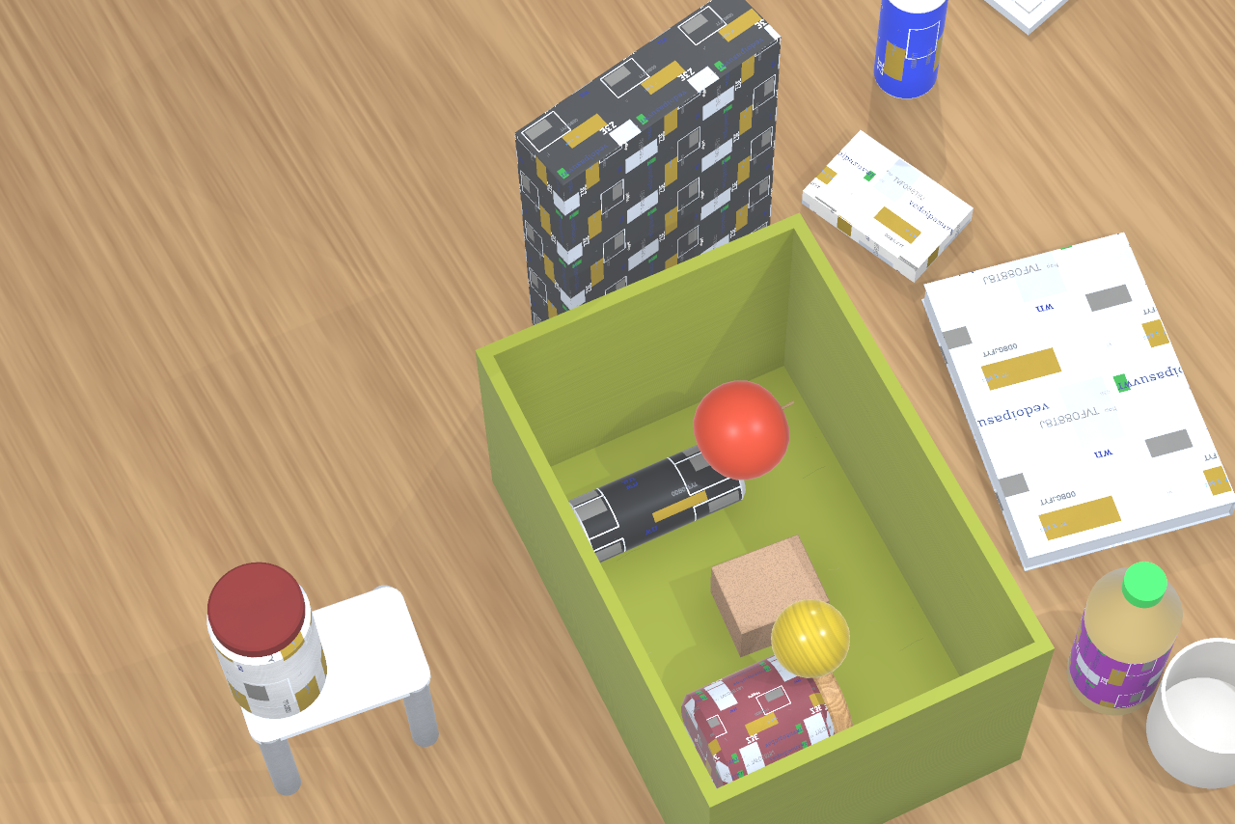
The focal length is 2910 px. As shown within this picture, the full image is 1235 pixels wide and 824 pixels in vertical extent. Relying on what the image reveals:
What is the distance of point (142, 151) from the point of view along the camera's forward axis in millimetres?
2419

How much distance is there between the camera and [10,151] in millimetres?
2421

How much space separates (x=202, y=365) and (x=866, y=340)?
568 millimetres

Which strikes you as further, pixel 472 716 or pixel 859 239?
pixel 859 239

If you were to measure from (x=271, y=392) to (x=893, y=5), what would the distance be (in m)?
0.583

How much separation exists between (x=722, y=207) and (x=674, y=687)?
377 millimetres

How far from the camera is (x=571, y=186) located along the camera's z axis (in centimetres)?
207.2

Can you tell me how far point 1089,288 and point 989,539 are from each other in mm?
380

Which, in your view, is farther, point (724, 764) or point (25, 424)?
point (25, 424)

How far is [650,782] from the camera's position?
2.131m

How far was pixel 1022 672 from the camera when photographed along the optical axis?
198.4 centimetres

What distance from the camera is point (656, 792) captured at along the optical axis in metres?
2.125

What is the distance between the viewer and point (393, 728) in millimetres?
2186

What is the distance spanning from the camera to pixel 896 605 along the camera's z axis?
2221mm

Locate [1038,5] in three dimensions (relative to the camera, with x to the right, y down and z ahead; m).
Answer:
(0.355, -0.342, 2.450)

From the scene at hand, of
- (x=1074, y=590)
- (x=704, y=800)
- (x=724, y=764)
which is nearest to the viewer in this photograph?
(x=704, y=800)

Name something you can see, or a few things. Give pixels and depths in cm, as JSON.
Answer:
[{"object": "bottle", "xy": [1124, 639], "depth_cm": 206.7}, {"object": "box", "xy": [887, 206], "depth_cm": 235.7}]

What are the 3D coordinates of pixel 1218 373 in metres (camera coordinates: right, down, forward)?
(0.476, -0.030, 2.308)
